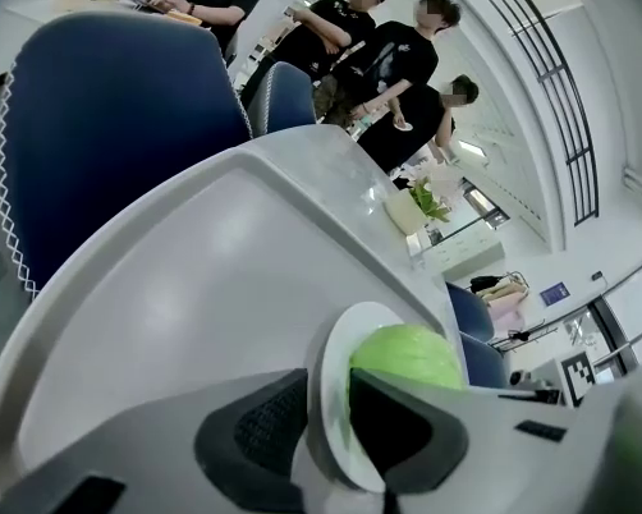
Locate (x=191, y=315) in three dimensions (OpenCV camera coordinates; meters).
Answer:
(-0.078, 0.033, 0.101)

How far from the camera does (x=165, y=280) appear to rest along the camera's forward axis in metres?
0.099

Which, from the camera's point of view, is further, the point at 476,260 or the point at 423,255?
the point at 476,260

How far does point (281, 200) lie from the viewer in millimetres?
213

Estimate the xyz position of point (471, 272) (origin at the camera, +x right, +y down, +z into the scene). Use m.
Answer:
(3.054, 0.263, 3.325)

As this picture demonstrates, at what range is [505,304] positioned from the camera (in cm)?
217.7

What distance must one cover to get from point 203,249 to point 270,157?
0.208 metres

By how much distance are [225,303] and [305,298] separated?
66 mm

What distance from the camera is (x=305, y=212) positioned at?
8.78 inches

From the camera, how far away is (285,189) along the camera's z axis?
210 millimetres

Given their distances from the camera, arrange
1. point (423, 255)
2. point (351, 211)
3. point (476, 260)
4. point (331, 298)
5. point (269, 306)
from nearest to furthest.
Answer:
point (269, 306), point (331, 298), point (351, 211), point (423, 255), point (476, 260)

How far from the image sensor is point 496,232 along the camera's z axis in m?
3.527

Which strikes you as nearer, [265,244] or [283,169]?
[265,244]

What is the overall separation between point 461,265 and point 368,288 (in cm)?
407.9

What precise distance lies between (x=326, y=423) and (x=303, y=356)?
50 mm

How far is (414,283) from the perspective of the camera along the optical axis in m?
0.417

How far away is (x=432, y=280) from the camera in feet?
1.802

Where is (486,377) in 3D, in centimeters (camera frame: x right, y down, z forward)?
(47.3, 33.3, 37.9)

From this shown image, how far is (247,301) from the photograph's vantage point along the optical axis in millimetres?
129

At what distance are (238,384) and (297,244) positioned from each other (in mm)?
132

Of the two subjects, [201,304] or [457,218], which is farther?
[457,218]

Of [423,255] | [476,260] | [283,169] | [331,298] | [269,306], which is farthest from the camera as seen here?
[476,260]

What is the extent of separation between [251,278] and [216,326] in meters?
0.045
